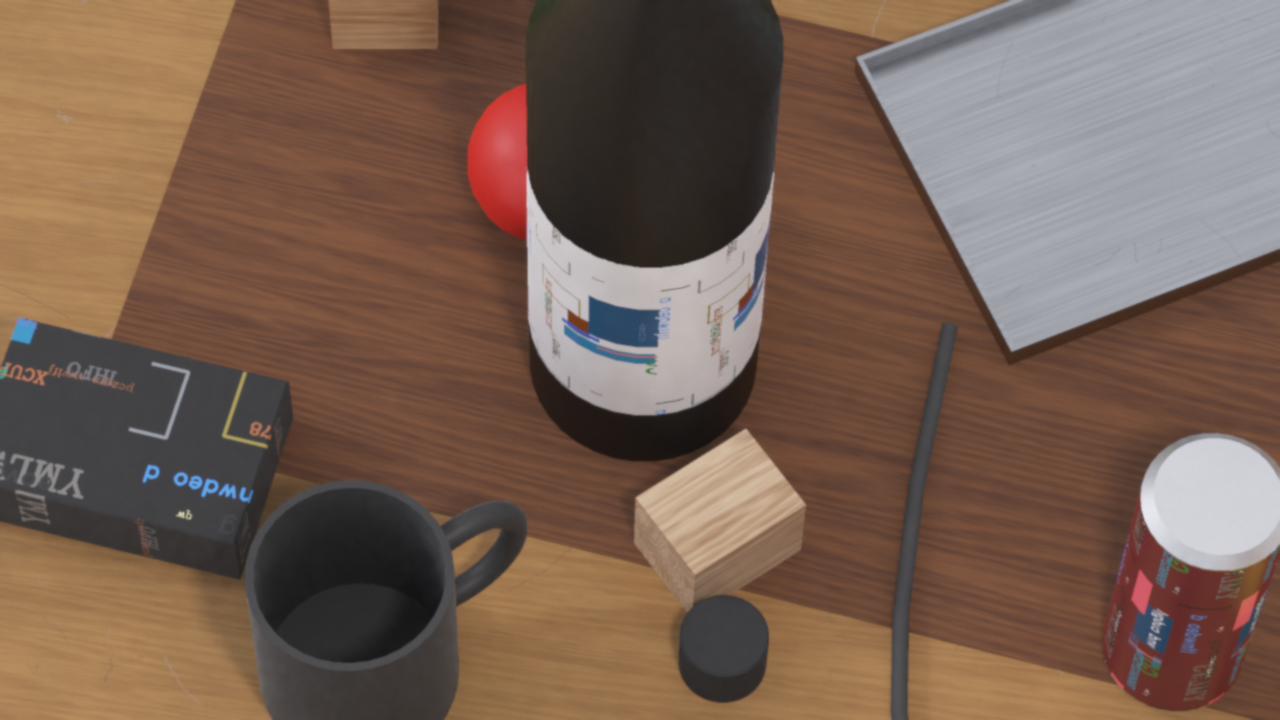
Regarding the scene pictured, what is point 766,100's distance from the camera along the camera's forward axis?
4.979ft

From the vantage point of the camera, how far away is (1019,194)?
5.797ft

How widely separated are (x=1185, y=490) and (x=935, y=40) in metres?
0.298

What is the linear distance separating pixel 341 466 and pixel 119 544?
0.295 feet

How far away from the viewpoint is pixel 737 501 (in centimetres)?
166.3

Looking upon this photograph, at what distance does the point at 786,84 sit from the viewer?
1792 mm

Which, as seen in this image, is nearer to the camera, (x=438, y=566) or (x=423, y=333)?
(x=438, y=566)

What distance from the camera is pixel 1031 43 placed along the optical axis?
1799 millimetres

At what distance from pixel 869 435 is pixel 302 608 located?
8.94 inches

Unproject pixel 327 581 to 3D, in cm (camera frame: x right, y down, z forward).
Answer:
(-11.7, 8.3, 167.7)

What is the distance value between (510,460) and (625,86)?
0.850 ft

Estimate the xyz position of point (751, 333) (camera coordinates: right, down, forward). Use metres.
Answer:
(0.041, -0.010, 1.672)

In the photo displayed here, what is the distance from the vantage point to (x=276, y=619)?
65.65 inches

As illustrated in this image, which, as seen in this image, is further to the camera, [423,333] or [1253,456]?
[423,333]

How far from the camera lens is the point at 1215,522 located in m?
1.558

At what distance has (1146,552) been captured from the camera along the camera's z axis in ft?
5.163

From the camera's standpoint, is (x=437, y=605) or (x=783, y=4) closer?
(x=437, y=605)
